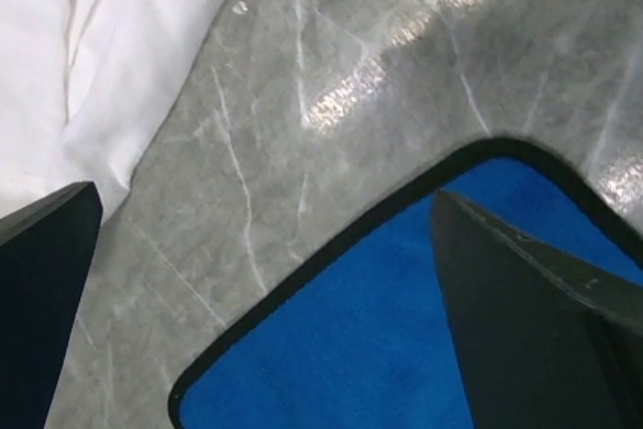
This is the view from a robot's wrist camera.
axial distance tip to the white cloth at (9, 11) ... 170 millimetres
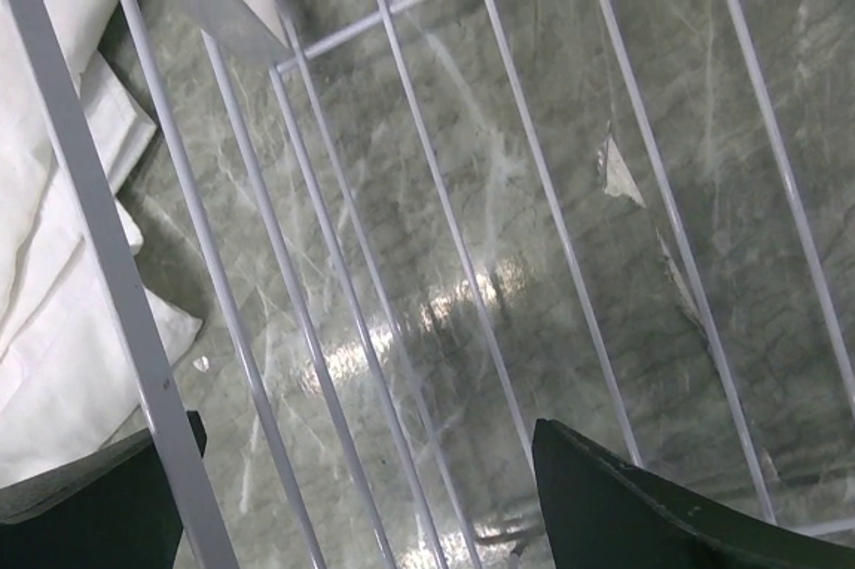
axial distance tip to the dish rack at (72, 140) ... 20 millimetres
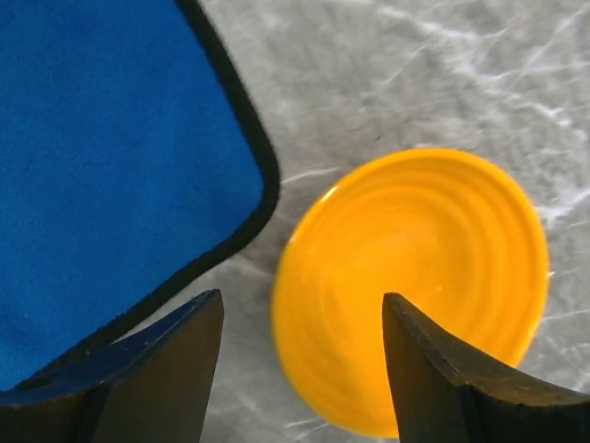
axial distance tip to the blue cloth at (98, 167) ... 60 millimetres
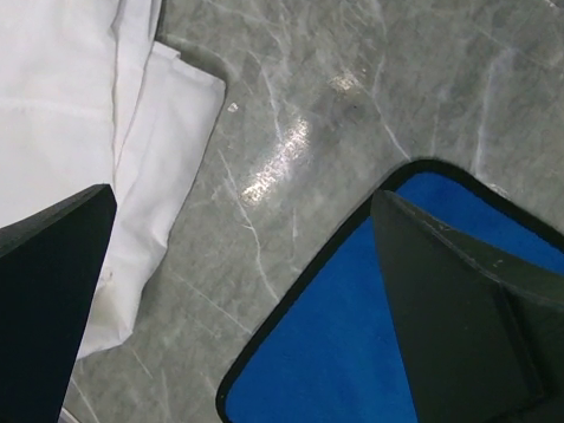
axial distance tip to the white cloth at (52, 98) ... 167 millimetres
